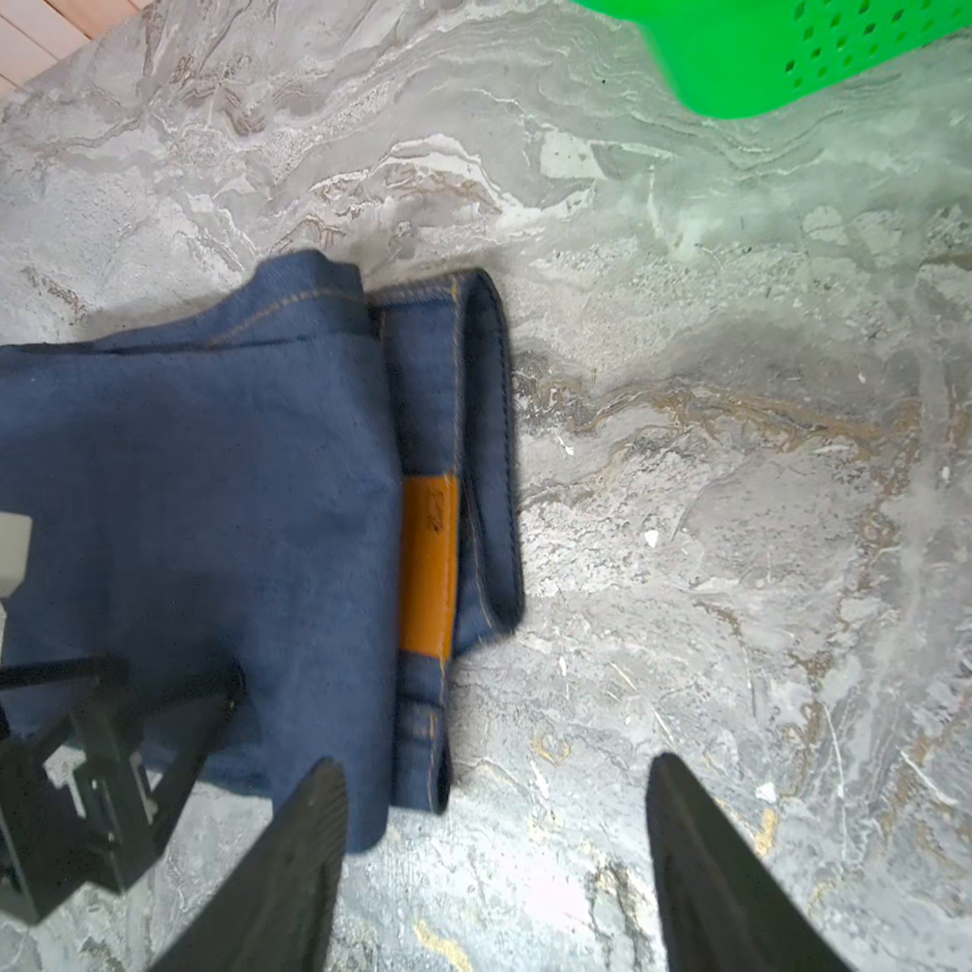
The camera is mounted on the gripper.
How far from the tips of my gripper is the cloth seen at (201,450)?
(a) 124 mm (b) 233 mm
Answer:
(b) 233 mm
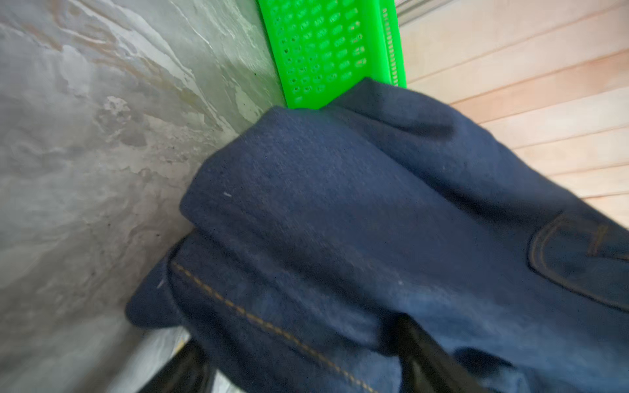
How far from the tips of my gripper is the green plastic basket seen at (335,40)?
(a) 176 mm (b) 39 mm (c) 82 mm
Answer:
(a) 176 mm
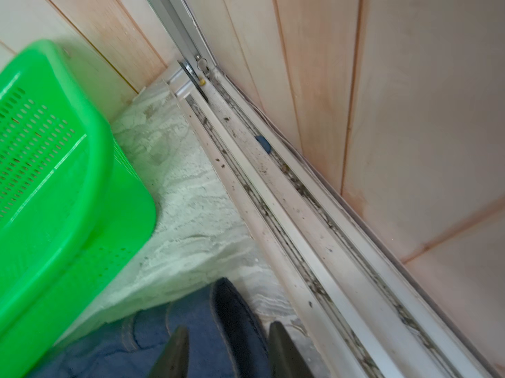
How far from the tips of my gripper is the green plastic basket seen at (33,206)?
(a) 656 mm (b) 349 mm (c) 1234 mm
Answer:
(b) 349 mm
